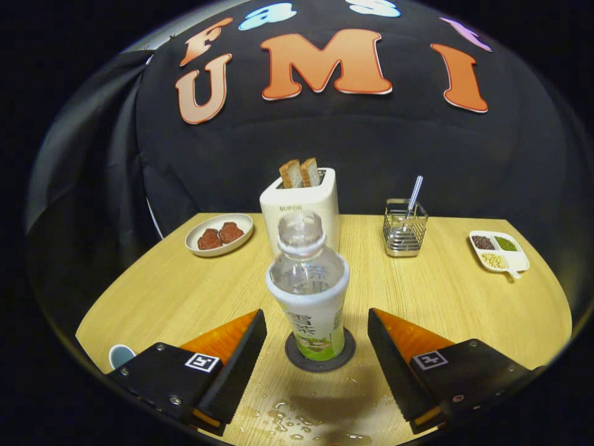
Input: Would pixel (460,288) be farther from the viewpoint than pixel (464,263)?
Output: No.
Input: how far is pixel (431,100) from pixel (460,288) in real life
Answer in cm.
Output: 49.4 centimeters.
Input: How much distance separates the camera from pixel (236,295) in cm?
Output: 32.3 centimeters.
